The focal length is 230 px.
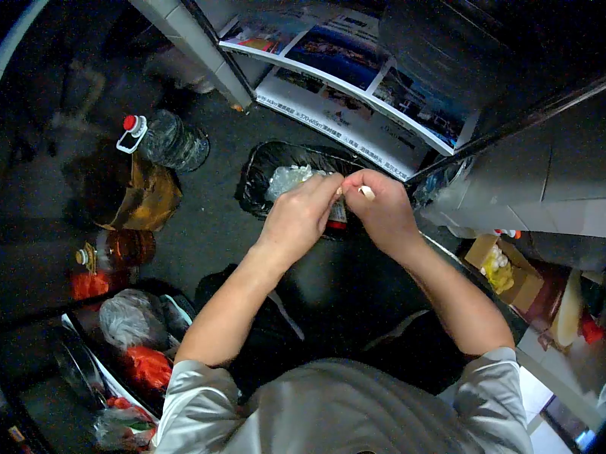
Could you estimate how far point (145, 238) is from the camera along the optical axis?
2.403 ft

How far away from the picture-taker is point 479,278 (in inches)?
22.14

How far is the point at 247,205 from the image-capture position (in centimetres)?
45.8

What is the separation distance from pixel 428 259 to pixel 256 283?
21.9cm

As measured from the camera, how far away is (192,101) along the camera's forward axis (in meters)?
0.699

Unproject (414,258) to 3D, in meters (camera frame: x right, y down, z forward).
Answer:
(0.135, 0.038, 0.257)

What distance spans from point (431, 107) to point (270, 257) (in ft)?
1.256

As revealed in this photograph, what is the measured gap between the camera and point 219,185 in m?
0.790

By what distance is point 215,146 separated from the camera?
758mm

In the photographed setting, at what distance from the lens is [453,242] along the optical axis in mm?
647

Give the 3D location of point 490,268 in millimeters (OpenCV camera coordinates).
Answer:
(593, 129, 550)

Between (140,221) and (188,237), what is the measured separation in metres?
0.204

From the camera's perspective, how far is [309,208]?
0.274 metres

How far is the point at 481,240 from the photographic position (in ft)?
1.848

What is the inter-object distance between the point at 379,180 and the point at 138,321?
69.1 cm

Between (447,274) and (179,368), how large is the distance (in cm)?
37.4

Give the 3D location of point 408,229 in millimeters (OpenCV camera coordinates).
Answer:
(125, 3, 257)
